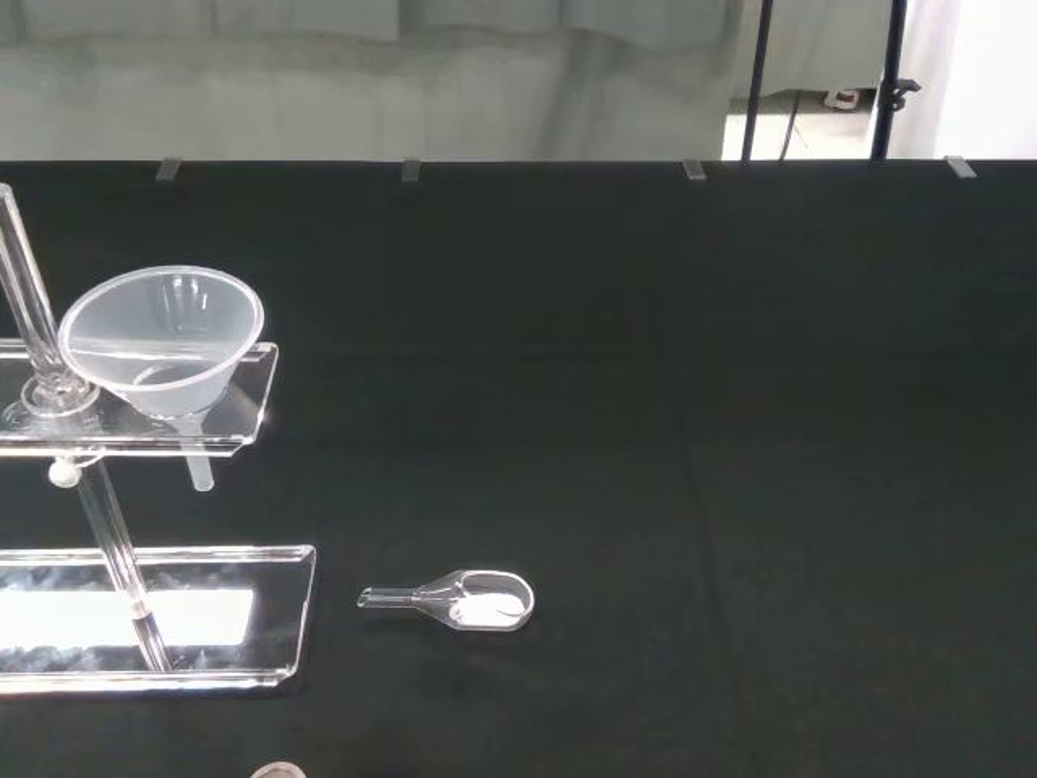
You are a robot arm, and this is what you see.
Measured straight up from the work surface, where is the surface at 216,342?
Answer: It's 19.4 centimetres up.
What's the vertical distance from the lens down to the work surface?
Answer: It's 49.8 centimetres up.
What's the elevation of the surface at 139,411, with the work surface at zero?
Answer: It's 17.7 centimetres up.
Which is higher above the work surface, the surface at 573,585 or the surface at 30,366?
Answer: The surface at 30,366 is higher.
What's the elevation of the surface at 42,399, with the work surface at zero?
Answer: It's 18.1 centimetres up.
